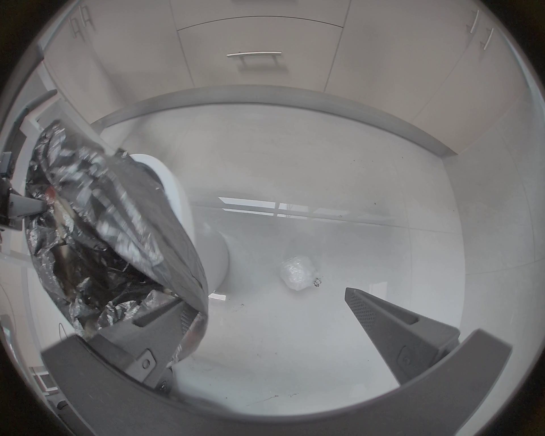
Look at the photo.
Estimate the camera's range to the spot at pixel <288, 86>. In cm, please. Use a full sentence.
The spot at pixel <288, 86> appears at a camera distance of 37.8 cm.

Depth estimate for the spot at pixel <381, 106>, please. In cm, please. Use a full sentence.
The camera sees the spot at pixel <381, 106> at a depth of 36.0 cm.

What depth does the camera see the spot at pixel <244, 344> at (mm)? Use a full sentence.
From where the picture was taken, the spot at pixel <244, 344> is about 279 mm away.

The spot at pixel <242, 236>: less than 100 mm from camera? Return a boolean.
False

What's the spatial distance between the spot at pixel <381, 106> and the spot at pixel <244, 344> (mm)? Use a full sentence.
A straight line from the spot at pixel <381, 106> to the spot at pixel <244, 344> would be 831 mm long.

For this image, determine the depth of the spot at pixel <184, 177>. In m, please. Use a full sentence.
The spot at pixel <184, 177> is at a depth of 0.398 m.

